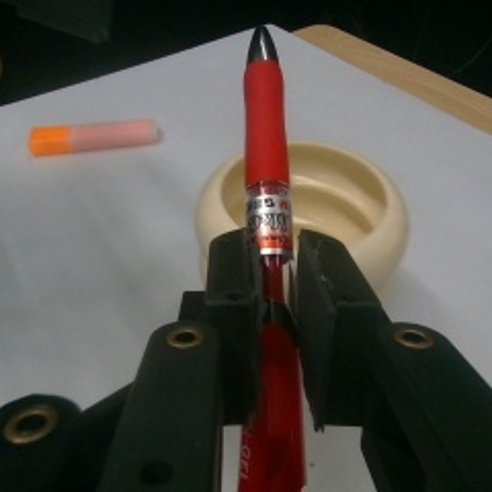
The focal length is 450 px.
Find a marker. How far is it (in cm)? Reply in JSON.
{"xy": [64, 138], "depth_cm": 39.6}
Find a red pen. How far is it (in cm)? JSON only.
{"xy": [273, 443], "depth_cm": 7.5}
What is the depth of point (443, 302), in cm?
28.4
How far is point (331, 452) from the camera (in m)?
0.225
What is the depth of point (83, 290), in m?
0.299
